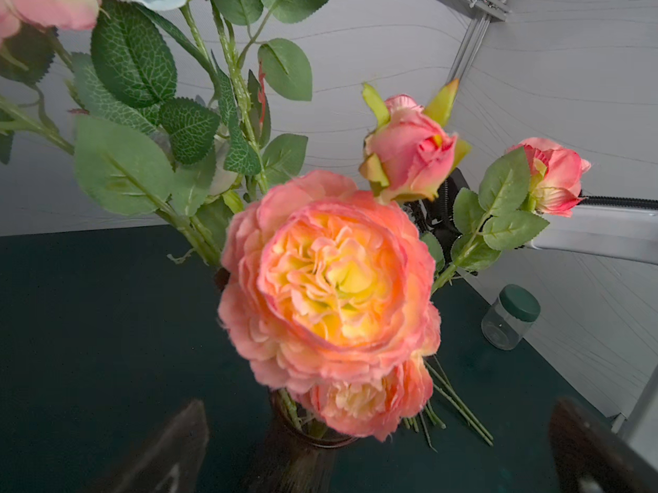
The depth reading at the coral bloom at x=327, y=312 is 13.0 centimeters.
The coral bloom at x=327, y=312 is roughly 8.7 centimeters across.
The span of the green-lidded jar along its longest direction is 12.9 centimeters.
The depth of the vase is 32.2 centimeters.
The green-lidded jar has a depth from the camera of 70.5 centimeters.
